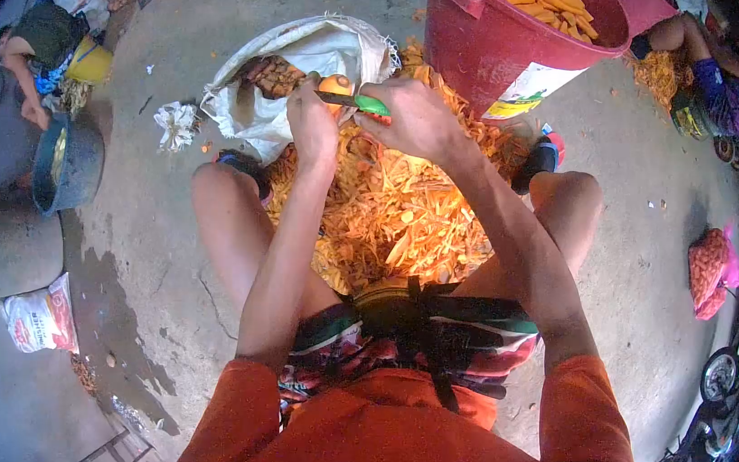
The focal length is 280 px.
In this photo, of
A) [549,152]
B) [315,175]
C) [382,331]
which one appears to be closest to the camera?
[315,175]

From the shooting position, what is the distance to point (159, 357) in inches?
35.09

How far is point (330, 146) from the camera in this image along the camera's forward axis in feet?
0.98

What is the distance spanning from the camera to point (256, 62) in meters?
0.74

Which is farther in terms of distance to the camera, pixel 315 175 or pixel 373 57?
pixel 373 57

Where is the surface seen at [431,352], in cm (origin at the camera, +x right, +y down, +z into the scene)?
(9.9, 19.1, 40.7)

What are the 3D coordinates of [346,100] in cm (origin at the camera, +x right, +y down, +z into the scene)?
(-2.6, -15.7, 31.0)

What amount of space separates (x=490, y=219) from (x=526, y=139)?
0.67m

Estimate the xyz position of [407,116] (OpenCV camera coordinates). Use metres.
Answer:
(0.044, -0.131, 0.297)

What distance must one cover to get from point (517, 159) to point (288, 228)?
30.25 inches

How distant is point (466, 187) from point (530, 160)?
644mm

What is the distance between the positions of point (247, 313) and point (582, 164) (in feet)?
3.47

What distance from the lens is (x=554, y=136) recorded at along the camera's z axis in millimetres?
770

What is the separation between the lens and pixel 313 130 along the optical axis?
0.29m

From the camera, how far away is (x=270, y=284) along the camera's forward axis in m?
0.30

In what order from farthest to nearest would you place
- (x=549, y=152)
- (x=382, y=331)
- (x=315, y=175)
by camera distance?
(x=549, y=152)
(x=382, y=331)
(x=315, y=175)

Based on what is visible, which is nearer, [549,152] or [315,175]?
[315,175]

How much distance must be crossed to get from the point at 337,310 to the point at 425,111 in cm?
32.3

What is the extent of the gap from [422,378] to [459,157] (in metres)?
0.32

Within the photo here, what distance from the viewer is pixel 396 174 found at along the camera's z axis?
2.027ft

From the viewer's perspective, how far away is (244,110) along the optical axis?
29.79 inches

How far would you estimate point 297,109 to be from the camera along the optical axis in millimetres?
295
